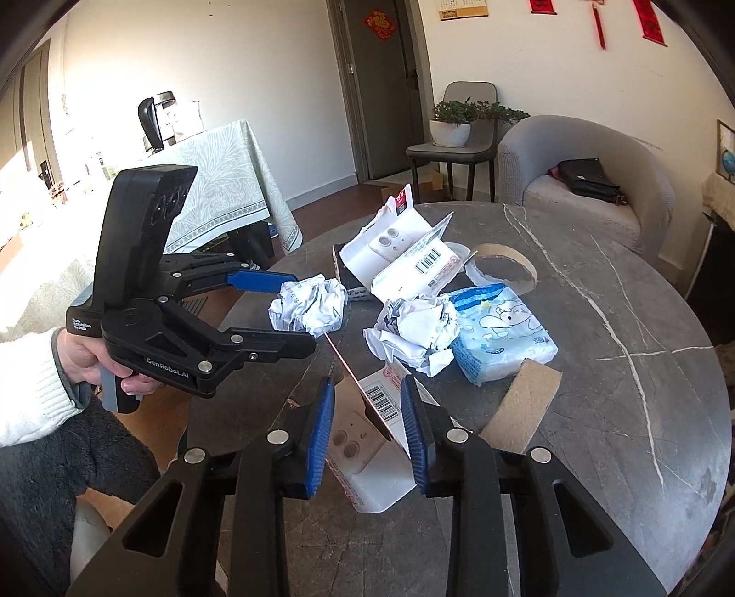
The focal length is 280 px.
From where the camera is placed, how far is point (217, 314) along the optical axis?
1145mm

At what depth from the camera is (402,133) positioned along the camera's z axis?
2.321m

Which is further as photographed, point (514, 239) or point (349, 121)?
point (349, 121)

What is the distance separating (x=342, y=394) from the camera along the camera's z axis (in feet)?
0.509

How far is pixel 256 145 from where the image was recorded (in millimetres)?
599

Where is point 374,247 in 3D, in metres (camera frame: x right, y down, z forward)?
(0.005, -0.046, 0.208)

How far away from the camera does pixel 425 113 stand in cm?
231.6

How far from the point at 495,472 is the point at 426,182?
1.905 meters

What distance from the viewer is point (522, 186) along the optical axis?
33.24 inches

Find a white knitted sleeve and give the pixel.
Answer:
[27, 390]

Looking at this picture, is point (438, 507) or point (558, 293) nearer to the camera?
point (438, 507)

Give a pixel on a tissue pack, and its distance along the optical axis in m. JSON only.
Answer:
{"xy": [503, 337], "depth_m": 0.159}

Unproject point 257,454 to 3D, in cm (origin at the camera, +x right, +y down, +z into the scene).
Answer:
(-3.0, 4.0, 6.6)

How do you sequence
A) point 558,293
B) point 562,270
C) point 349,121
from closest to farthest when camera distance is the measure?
point 558,293 → point 562,270 → point 349,121

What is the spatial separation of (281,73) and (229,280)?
2.161 meters

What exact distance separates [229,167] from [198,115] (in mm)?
186

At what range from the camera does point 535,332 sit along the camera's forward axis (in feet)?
0.488

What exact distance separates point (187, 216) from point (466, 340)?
0.698 metres

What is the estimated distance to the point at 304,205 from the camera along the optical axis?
6.968 feet
